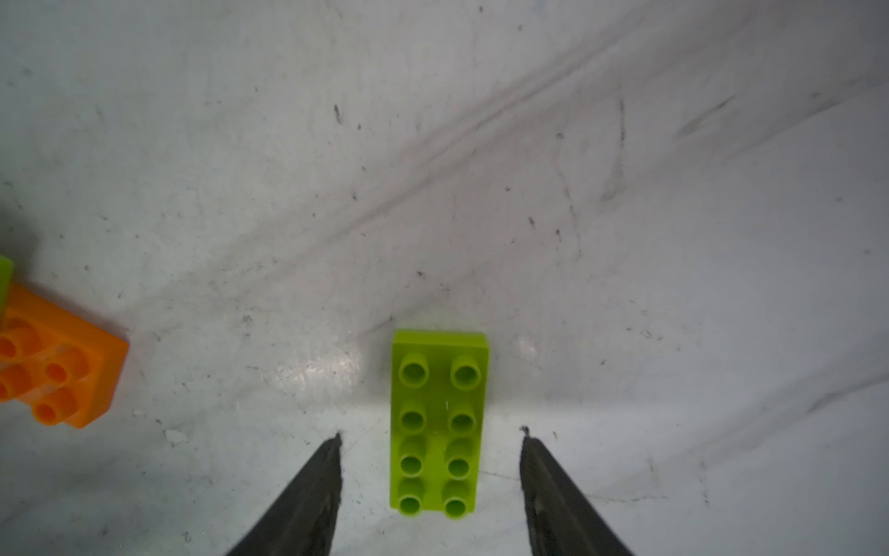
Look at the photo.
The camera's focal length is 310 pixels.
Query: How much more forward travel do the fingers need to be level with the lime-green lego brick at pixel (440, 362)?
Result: Roughly 1.8 cm.
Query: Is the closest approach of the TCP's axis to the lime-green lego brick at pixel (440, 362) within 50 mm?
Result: Yes
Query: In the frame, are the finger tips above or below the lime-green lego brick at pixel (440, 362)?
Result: Below.
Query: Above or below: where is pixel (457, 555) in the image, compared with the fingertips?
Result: Below.
